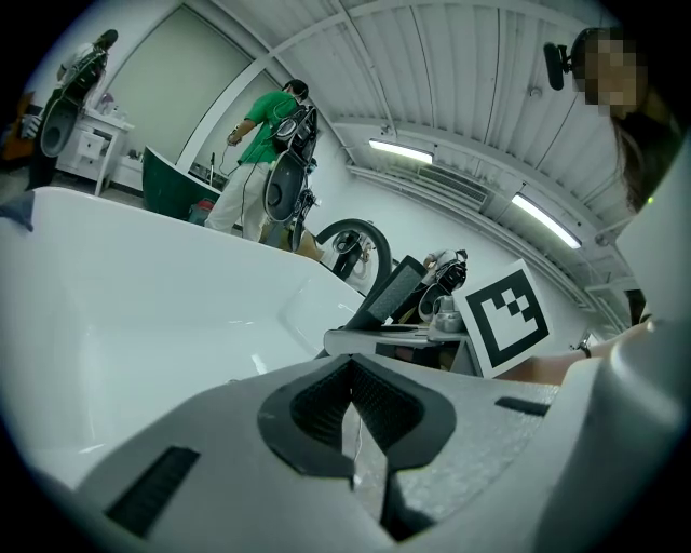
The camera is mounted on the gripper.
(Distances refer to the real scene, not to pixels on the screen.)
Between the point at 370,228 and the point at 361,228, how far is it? 0.02 m.
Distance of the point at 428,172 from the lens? 2.49 m.
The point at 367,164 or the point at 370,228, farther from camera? The point at 367,164.
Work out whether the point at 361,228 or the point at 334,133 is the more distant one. The point at 334,133.
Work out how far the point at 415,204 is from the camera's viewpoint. 3.35 m.
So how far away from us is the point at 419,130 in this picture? 1.80 m.
